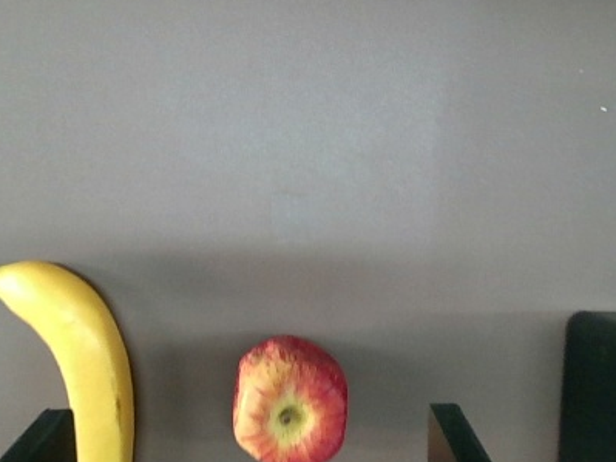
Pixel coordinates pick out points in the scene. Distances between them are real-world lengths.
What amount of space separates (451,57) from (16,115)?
11.00 inches

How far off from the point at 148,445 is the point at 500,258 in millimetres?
257

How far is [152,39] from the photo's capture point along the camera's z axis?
36.9 centimetres

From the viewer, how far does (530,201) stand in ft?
1.27

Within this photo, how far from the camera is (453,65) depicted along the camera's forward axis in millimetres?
379

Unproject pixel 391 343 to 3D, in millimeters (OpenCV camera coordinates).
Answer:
(54, 72, 392)

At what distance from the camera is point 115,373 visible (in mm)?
357

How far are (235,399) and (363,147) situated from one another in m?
0.17

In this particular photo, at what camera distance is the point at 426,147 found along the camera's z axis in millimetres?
383

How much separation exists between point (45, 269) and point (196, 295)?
3.68 inches

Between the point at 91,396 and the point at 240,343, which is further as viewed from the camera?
the point at 240,343

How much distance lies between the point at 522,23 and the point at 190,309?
0.921ft

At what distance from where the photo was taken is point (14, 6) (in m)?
0.36

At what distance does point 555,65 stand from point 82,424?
0.36 meters

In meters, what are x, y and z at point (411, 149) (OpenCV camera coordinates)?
(0.066, -0.053, 0.382)

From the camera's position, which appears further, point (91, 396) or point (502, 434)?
point (502, 434)

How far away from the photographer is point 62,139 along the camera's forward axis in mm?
372

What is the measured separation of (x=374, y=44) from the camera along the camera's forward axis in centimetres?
37.6

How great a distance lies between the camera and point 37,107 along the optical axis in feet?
1.21

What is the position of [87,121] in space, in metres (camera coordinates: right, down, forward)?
(-0.140, -0.070, 0.372)

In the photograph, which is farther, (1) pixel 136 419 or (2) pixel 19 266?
(1) pixel 136 419
